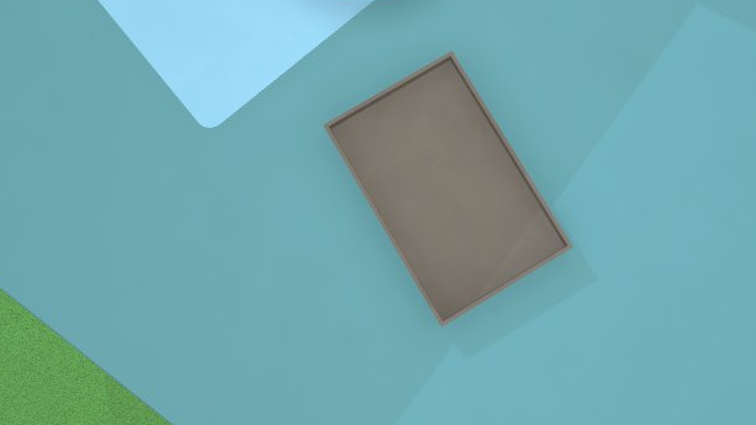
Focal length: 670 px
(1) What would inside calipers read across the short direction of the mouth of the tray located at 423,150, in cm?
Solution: 12
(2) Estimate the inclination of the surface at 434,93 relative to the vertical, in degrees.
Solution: 90
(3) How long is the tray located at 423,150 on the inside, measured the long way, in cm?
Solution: 19
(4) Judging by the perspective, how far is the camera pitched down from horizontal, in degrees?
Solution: 85
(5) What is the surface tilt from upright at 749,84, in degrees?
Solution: 90
